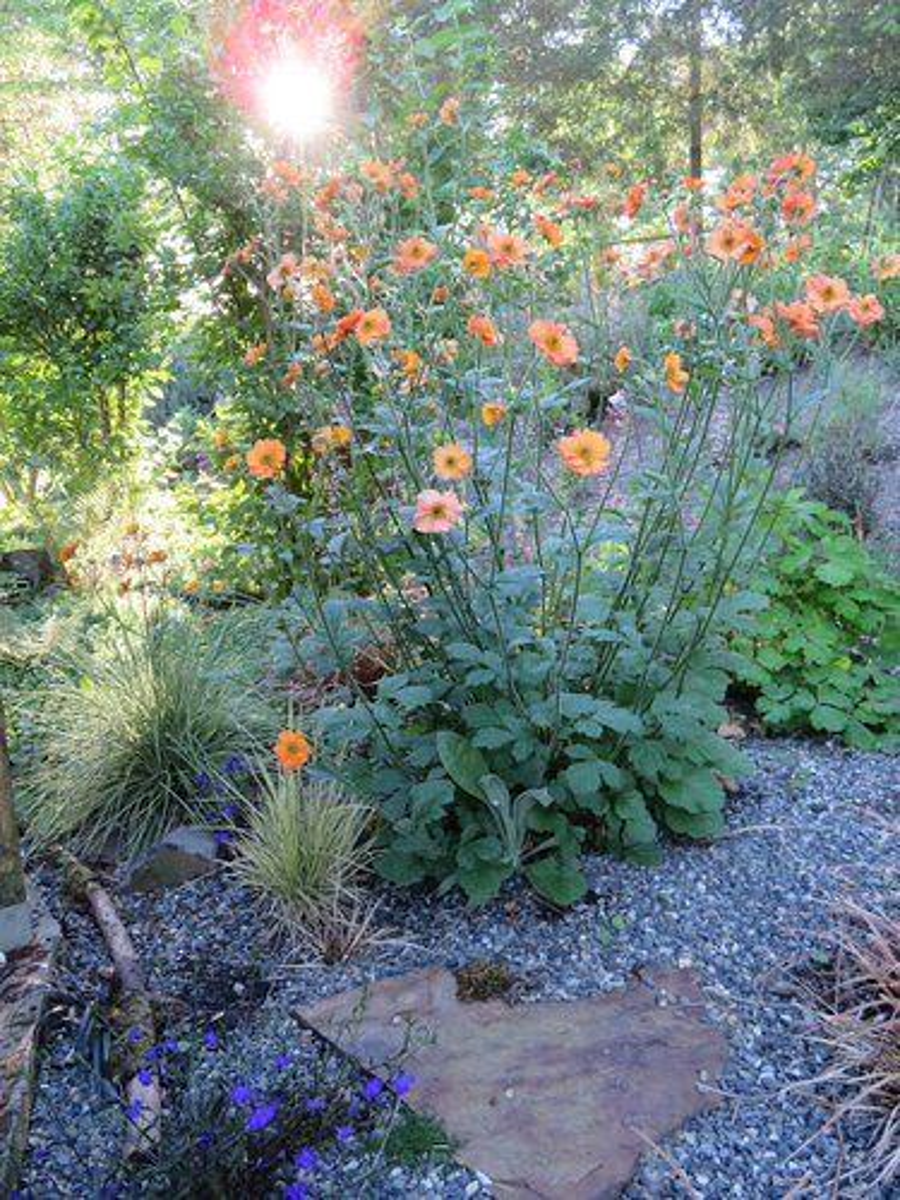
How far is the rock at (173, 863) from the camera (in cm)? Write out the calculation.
Endpoints: (129, 879), (217, 842)
Actual size ≈ 24.0 cm
Size in pixels = sqrt((217 - 129)^2 + (879 - 842)^2) = 95 px
Focal length ≈ 1080 px
Depth = focal length * actual size / size in pixels = 1080 * 24.0 / 95 = 272.8 cm
